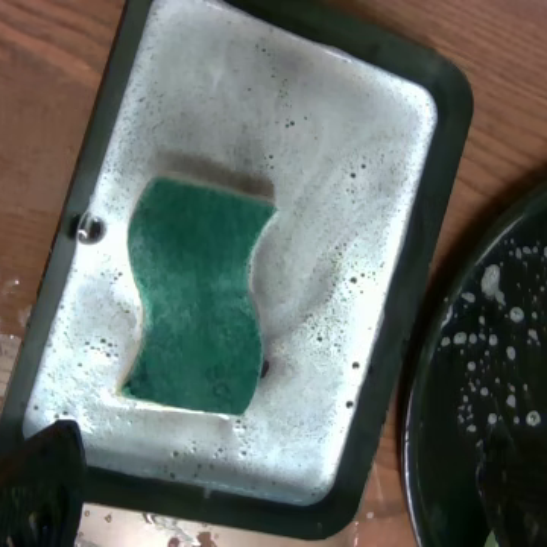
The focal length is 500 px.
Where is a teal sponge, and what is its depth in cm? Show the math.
Pixel: (198, 297)
Edge pixels: (186, 407), (204, 186)
Span in the image = √((204 − 186)² + (407 − 186)²) = 222 px
True span ≈ 11.4 cm
Depth = focal length × true span / span in the image = 500 × 11.4 / 222 = 25.7 cm
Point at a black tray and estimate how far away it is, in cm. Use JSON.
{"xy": [508, 350], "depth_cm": 32.2}
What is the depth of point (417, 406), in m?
0.298
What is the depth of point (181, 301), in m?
0.250
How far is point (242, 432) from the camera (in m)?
0.276
